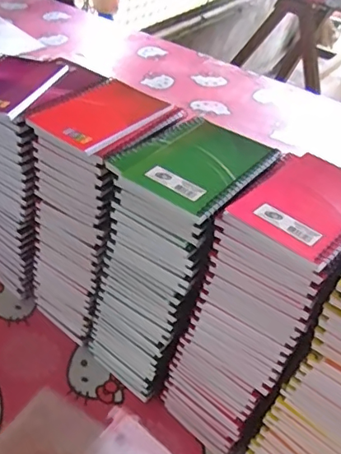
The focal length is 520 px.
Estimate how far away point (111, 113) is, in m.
0.519
